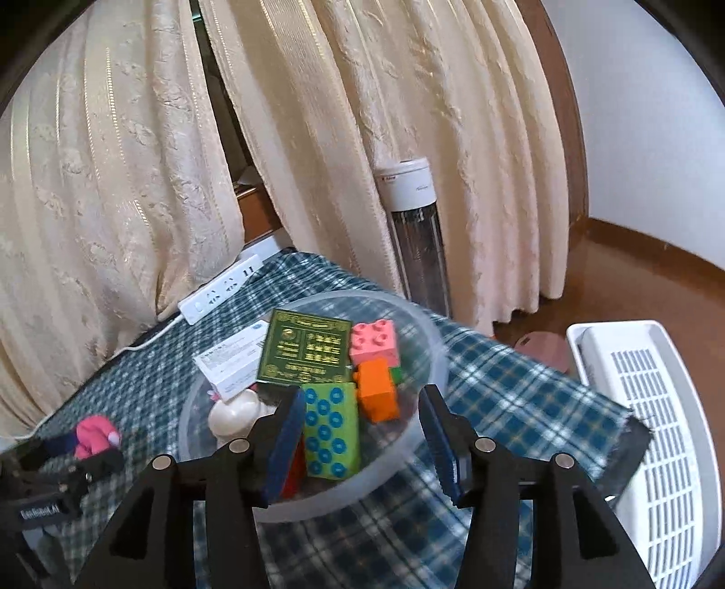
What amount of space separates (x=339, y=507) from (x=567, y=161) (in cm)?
212.8

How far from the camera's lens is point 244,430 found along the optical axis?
182mm

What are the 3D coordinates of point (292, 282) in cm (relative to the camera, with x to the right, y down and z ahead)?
(-11.5, -5.9, 43.8)

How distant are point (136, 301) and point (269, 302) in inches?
11.96

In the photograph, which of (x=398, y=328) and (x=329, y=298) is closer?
(x=398, y=328)

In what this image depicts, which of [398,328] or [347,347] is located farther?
[398,328]

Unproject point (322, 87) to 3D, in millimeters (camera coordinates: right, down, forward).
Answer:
(-73, -407, 362)

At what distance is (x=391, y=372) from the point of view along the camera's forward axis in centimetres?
20.2

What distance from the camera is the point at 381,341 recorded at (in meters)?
0.192

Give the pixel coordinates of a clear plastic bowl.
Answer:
(435,335)

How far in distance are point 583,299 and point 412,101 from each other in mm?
1299

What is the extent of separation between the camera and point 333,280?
38.8 centimetres

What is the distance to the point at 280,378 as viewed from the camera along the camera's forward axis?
0.579 feet

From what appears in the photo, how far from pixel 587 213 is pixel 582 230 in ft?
0.593

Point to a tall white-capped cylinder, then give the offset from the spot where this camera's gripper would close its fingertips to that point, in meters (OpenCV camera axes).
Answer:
[415, 236], offset (0.111, -0.220, 0.465)

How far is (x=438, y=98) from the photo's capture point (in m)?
0.540

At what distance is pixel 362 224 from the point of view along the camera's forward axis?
0.531 m

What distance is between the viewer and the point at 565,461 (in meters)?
0.061

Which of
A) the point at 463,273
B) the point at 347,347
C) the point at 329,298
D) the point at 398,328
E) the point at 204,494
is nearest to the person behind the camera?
the point at 204,494
